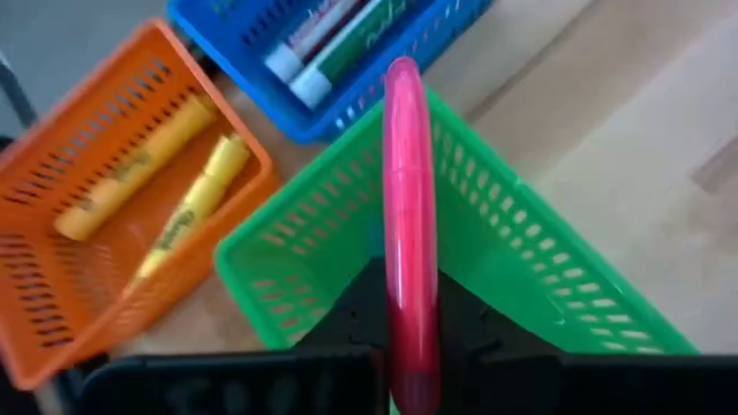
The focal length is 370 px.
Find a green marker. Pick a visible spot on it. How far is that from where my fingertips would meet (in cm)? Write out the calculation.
Where the fingertips would meet: pixel (406, 276), depth ≈ 11.0 cm
Green marker: pixel (329, 74), depth ≈ 20.5 cm
Forward = object depth − fingertip depth = 20.5 − 11.0 = 9.5 cm
Right of the fingertips ≈ -3.4 cm
Down from the fingertips ≈ -9.4 cm
Total distance = √(forward² + right² + down²) = √(9.5² + (-3.4)² + (-9.4)²) = 13.8 cm
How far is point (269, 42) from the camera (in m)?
0.226
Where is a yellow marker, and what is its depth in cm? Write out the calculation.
Location: (81, 219)
Edge pixels: (127, 158), (146, 179)
Size in pixels = √((146 − 127)² + (179 − 158)²) = 28 px
Actual size ≈ 1.6 cm
Depth = focal length × actual size / size in pixels = 370 × 1.6 / 28 = 21.1 cm
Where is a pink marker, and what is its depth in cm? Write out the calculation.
Location: (408, 156)
Edge pixels: (386, 237), (436, 235)
Size in pixels = √((436 − 386)² + (237 − 235)²) = 50 px
Actual size ≈ 1.1 cm
Depth = focal length × actual size / size in pixels = 370 × 1.1 / 50 = 8.1 cm
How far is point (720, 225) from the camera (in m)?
0.166
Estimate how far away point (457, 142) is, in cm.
14.7
